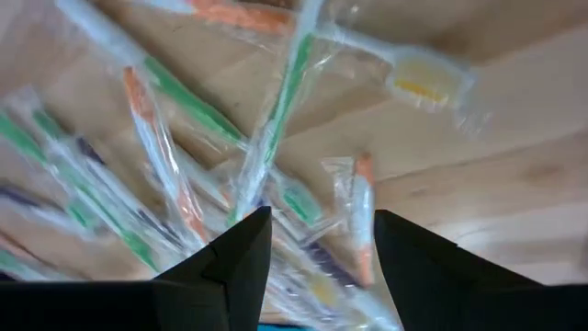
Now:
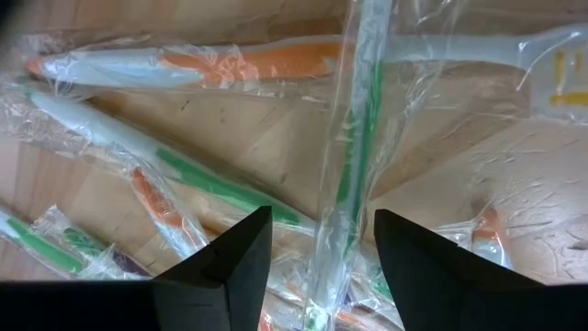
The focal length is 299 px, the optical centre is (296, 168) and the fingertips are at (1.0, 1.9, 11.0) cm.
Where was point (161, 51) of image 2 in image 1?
out of view
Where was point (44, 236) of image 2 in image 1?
[9, 111]
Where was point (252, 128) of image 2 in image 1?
[221, 60]
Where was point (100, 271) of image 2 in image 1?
[60, 154]
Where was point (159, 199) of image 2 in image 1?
[140, 94]
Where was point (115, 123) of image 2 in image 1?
[114, 27]
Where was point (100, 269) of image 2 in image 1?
[60, 152]
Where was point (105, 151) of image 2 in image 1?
[100, 46]
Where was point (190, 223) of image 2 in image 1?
[160, 120]
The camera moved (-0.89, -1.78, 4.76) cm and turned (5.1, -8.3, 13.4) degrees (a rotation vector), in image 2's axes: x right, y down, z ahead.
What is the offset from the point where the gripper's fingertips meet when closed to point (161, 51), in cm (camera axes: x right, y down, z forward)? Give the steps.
In image 1: out of view, so can't triangulate
Depth by eye ~ 9.3 cm
Right of the camera = (x - centre x) * depth / focal length = (161 - 296) * 9.3 / 299 = -4.2 cm
Down from the camera = (y - centre y) * depth / focal length = (51 - 168) * 9.3 / 299 = -3.6 cm
Offset = (right, down, depth) - fingertips = (-4.2, -3.6, 9.3) - (1.0, 1.9, 11.0) = (-5.2, -5.5, -1.7) cm
Would the fingertips close on that exact spot? no
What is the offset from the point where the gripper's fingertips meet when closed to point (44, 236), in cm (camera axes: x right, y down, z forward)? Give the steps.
In image 1: (9, 111)
Lens distortion: small
With the camera's turn undone = (9, 111) rotated by (-5.1, 8.3, -13.4) degrees = (81, 198)
Disparity in y = 198 - 236 = -38 px
Pixels from centre = 198 - 168 = 30 px
Depth = (focal length * move down - pixels from centre * move ahead) / disparity = (299 * (-1.78) - 30 * 4.76) / (-38) = (-532.22 - 142.8) / (-38) = -675.02 / (-38) = 17.8 cm
Right of the camera ~ -15.3 cm
Down from the camera ~ 4.1 cm
Offset = (right, down, depth) - fingertips = (-15.3, 4.1, 17.8) - (1.0, 1.9, 11.0) = (-16.3, 2.2, 6.8) cm
Would the fingertips close on that exact spot? no
